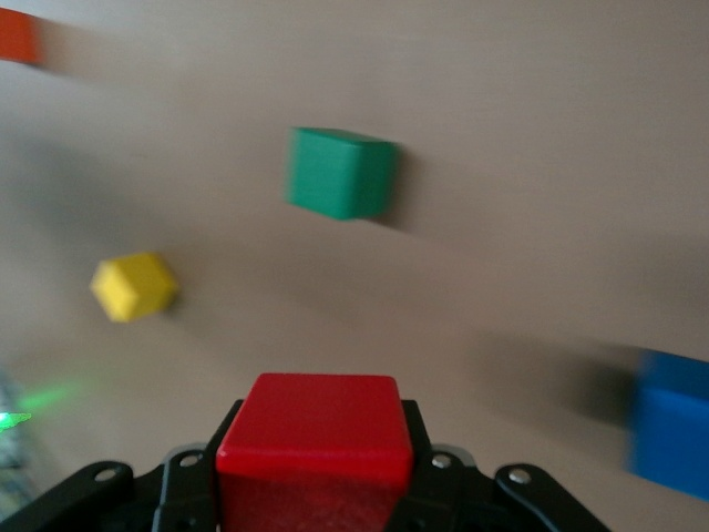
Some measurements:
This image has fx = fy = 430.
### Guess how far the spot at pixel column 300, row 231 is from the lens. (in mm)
about 342 millimeters

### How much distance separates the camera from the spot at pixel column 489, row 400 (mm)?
about 288 millimeters

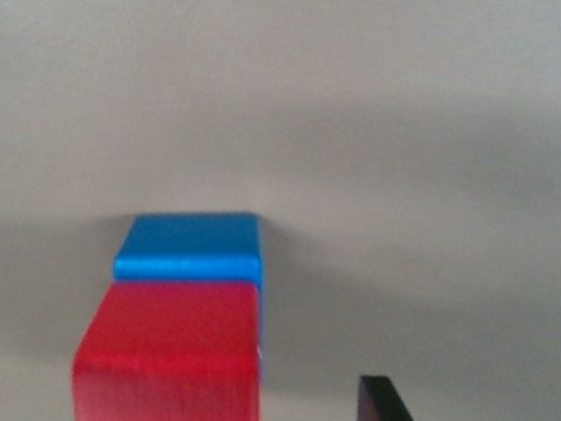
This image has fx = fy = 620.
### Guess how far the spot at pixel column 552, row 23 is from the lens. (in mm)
about 236 millimeters

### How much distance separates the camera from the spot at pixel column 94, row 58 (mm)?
about 227 millimeters

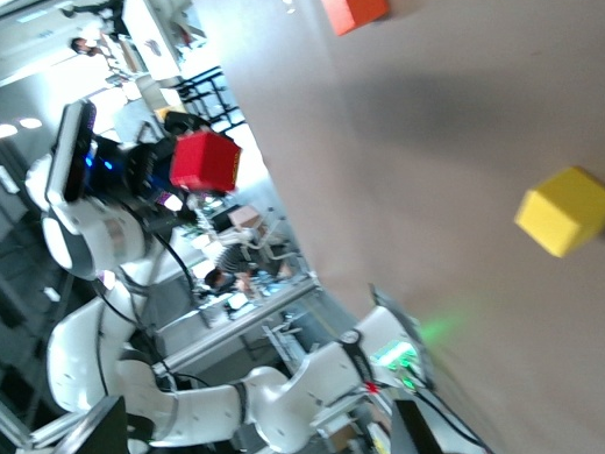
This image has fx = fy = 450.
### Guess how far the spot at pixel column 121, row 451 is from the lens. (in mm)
about 142 millimeters

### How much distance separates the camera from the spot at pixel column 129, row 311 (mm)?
about 645 millimeters

